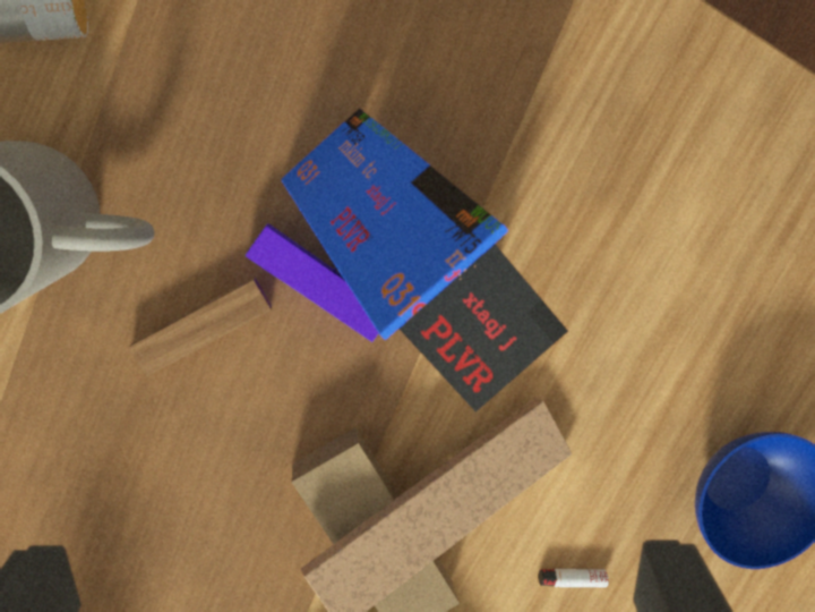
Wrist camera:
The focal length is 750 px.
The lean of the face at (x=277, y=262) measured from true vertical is 90 deg.
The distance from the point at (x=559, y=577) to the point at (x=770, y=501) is 15 cm.
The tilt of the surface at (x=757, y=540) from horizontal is 56 deg.
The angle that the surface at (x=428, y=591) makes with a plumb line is 90 deg.
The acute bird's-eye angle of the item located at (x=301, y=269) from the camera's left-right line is 37 deg.
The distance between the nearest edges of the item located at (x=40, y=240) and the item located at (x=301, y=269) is 5 cm.
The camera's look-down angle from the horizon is 75 deg.
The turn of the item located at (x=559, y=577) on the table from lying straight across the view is 6 deg.
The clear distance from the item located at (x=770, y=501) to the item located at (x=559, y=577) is 7 cm.
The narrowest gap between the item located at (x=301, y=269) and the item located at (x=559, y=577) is 19 cm.
